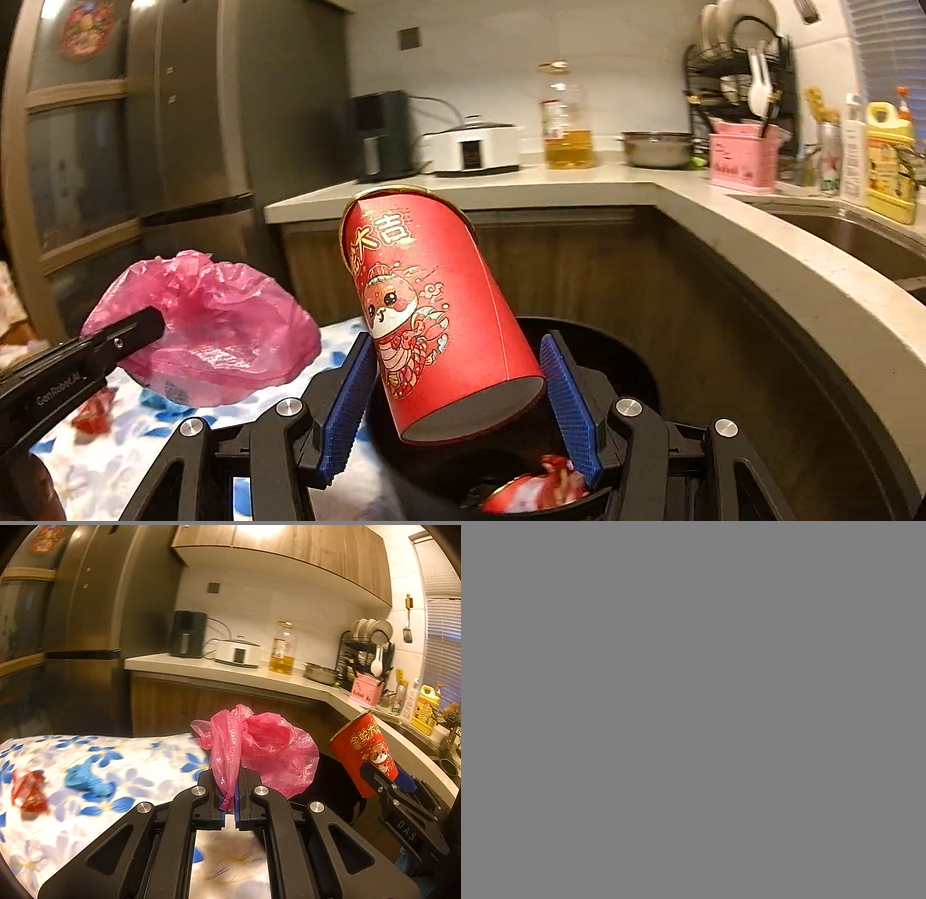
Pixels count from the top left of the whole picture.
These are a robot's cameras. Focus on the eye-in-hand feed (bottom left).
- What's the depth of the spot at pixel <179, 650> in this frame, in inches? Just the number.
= 38.5
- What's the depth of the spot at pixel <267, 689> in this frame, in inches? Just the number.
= 30.4
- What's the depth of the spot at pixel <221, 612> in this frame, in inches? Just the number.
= 45.0
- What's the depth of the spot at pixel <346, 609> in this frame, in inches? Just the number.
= 40.6
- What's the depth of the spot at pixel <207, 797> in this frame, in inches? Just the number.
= 3.1
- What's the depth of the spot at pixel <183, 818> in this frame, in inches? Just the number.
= 2.4
